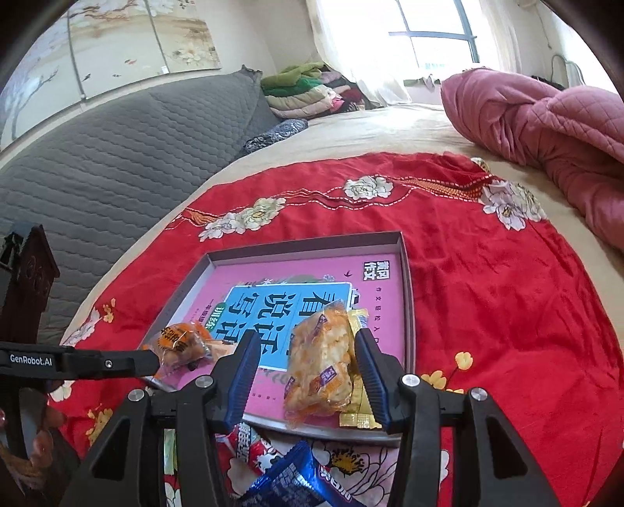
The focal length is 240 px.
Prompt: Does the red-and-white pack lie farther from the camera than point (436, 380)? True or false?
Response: False.

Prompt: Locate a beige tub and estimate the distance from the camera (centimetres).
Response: Beige tub not found.

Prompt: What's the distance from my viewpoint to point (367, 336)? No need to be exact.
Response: 11 cm.

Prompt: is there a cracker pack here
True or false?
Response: True.

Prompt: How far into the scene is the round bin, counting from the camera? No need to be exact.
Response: Not in frame.

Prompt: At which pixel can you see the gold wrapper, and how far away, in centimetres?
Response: (358, 413), 14 cm

